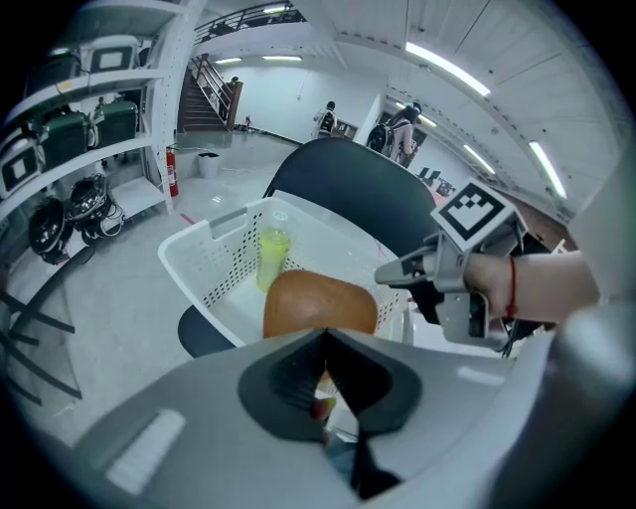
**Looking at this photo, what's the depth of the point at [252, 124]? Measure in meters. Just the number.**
3.46

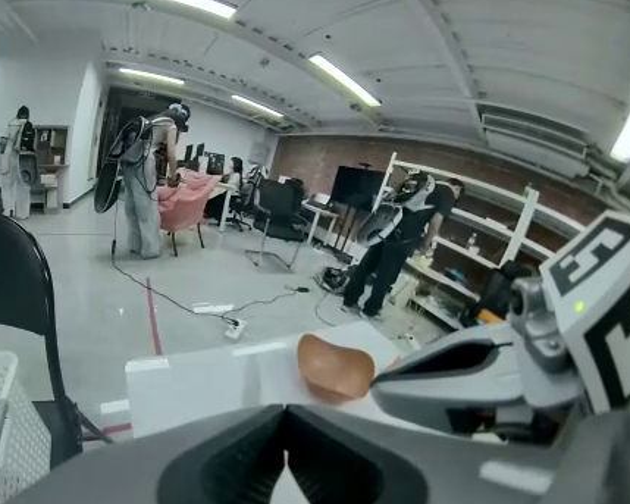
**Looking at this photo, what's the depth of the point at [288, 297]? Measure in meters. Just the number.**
1.98

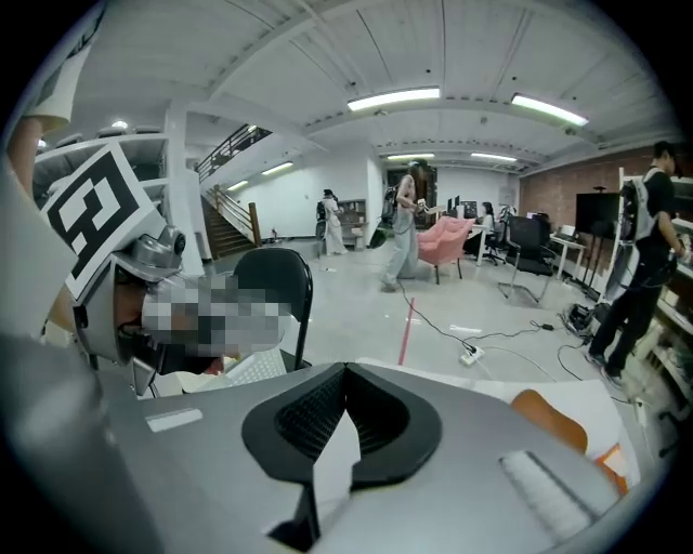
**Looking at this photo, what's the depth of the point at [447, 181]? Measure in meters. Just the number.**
4.18

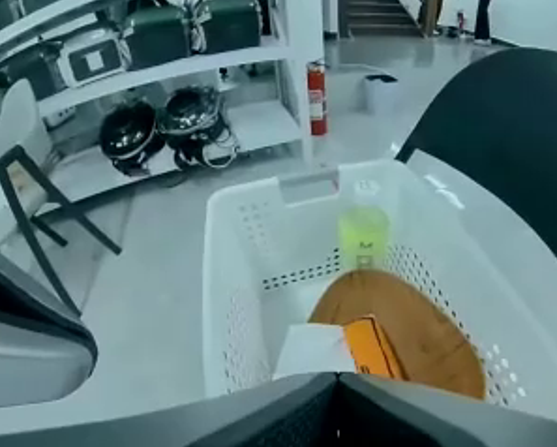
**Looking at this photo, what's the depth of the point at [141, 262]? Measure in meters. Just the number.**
1.22

